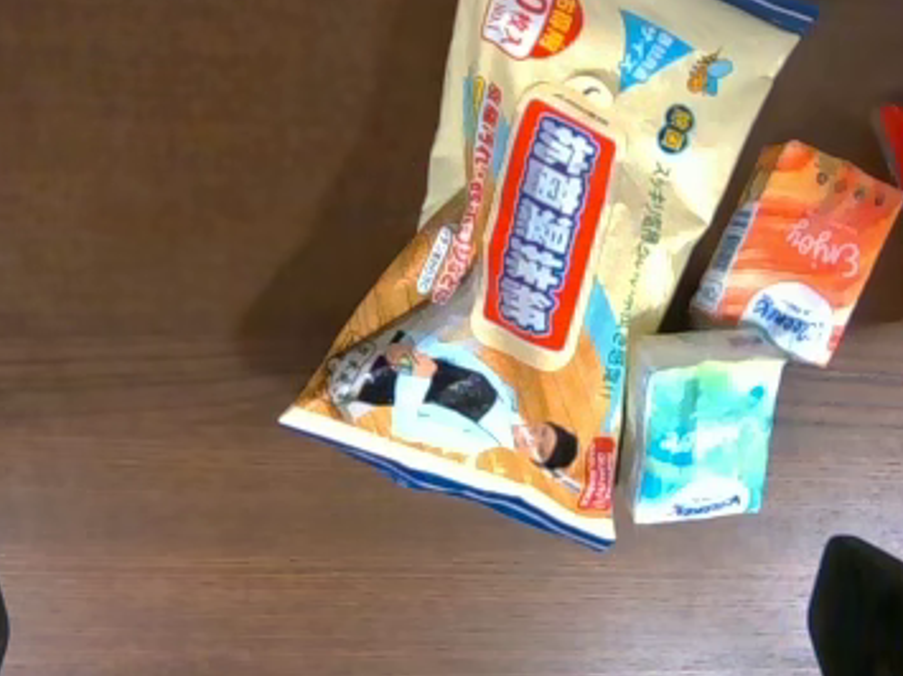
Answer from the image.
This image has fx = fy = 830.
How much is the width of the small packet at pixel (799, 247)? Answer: 56 millimetres
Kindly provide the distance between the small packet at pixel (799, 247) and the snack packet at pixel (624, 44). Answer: 103 millimetres
